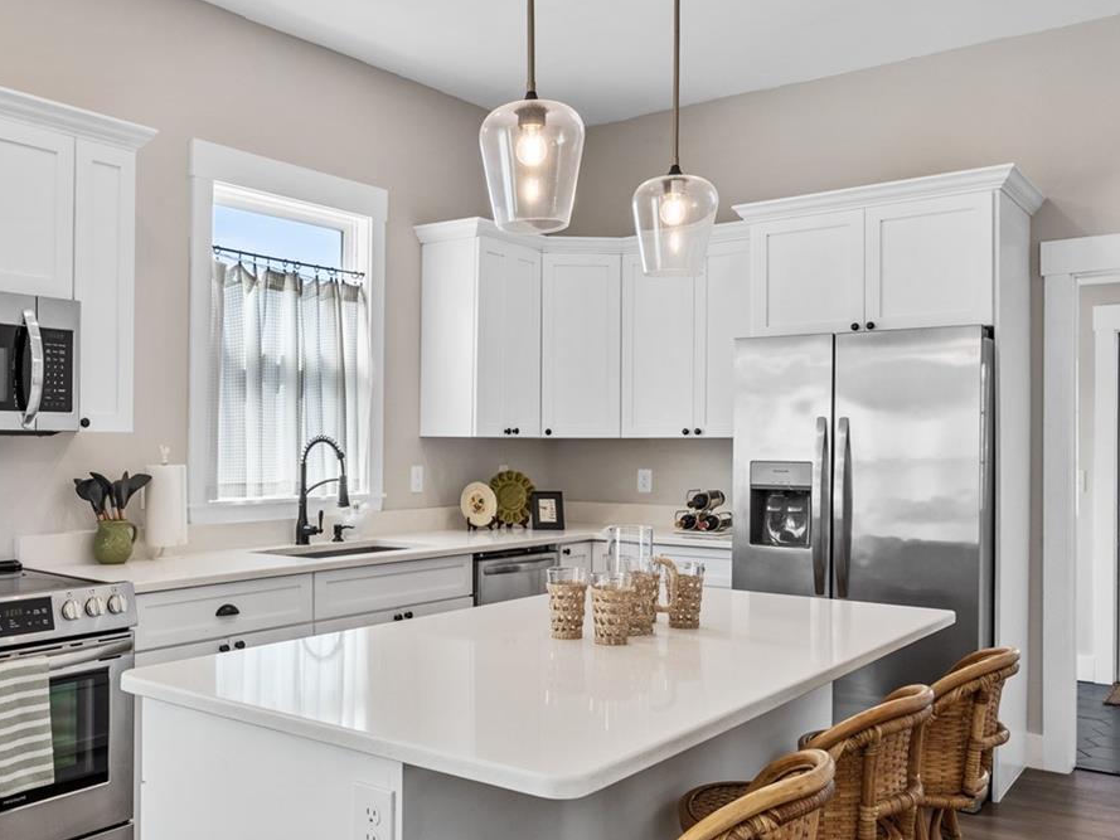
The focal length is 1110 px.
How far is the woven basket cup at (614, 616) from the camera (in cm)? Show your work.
Opposite edges: (611, 579), (611, 646)
Actual size ≈ 14.5 cm
Apparent size = 646 - 579 = 67 px
Depth = focal length · actual size / apparent size = 1110 · 14.5 / 67 = 240.2 cm
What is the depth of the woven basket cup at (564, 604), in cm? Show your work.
Opposite edges: (567, 568), (566, 640)
Actual size ≈ 16.0 cm
Apparent size = √((567 - 566)² + (640 - 568)²) = 72 px
Depth = focal length · actual size / apparent size = 1110 · 16.0 / 72 = 246.7 cm
